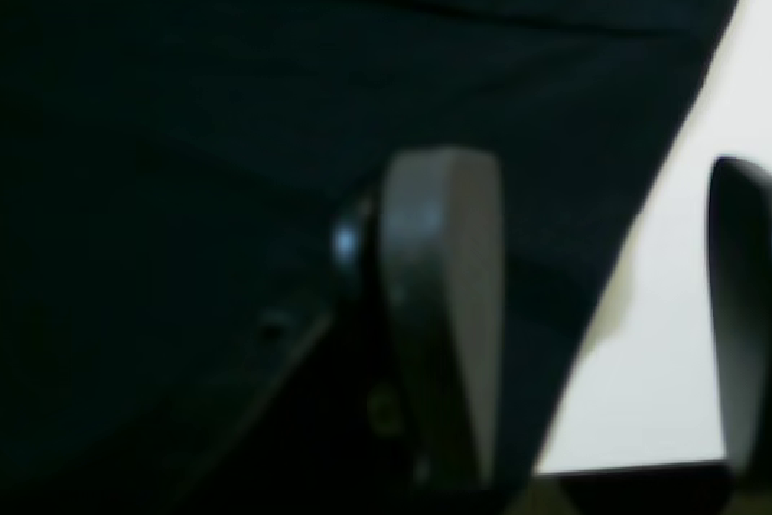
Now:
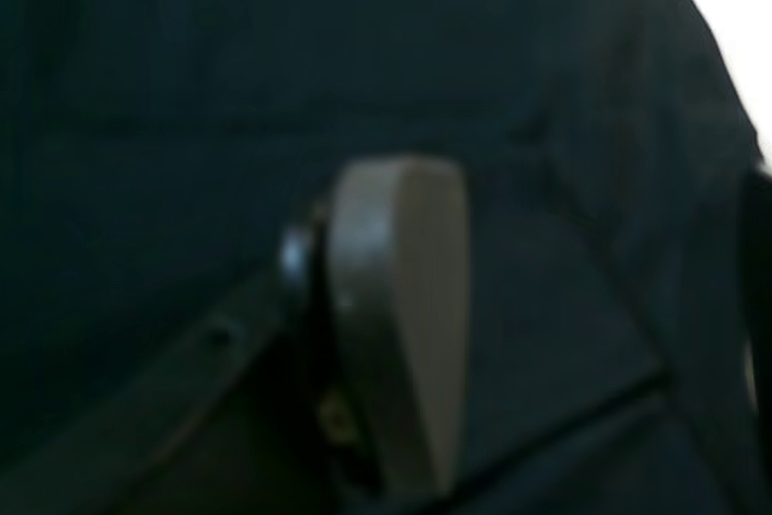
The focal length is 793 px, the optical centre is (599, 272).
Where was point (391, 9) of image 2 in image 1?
out of view
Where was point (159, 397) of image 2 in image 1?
on the gripper
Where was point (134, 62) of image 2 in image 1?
out of view
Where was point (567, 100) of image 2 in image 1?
out of view
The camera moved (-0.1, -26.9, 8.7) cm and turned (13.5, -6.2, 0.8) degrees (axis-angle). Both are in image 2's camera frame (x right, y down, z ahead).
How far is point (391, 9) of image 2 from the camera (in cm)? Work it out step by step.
In image 1: out of view, so can't triangulate
Depth ≈ 28.7 cm
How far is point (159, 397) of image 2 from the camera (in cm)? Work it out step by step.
In image 1: it moves with the camera, so can't triangulate
Depth ≈ 7.2 cm
